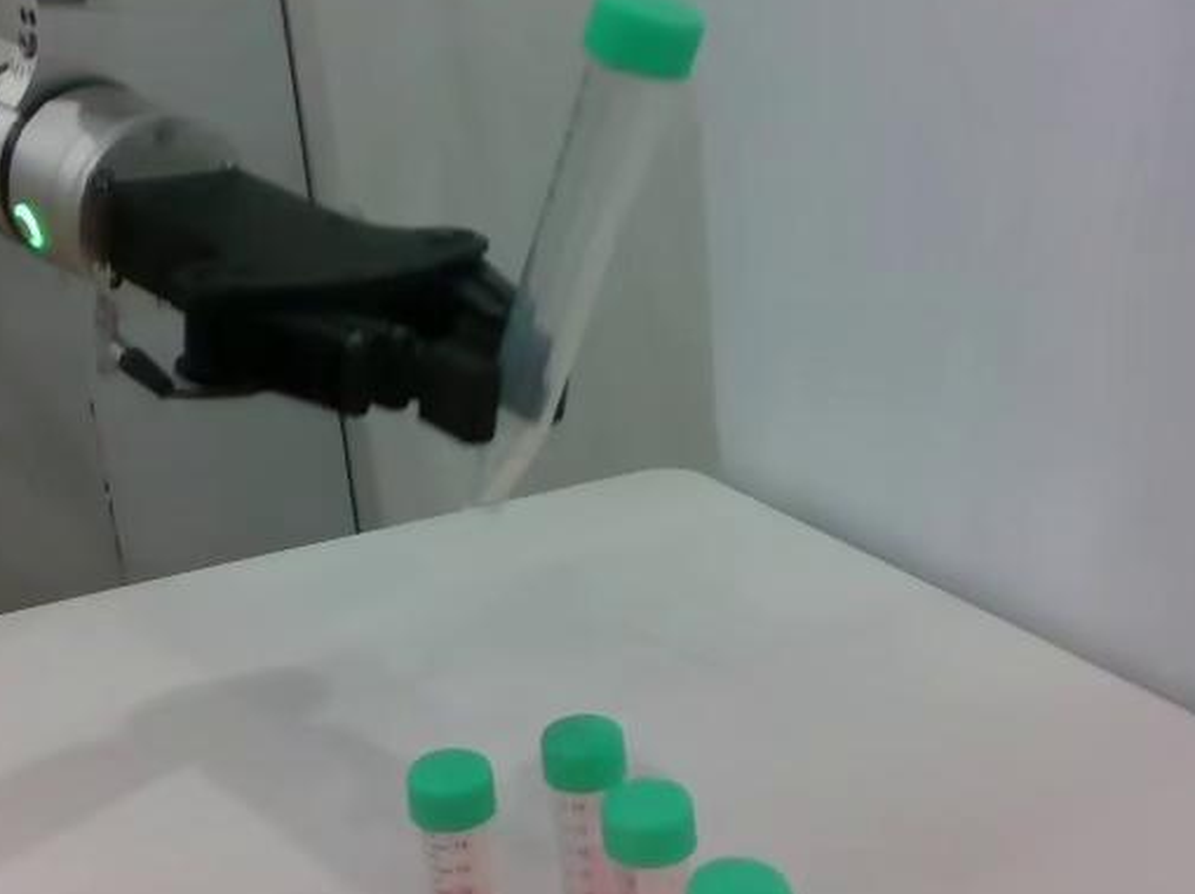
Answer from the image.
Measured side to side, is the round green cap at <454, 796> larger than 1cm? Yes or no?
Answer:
yes
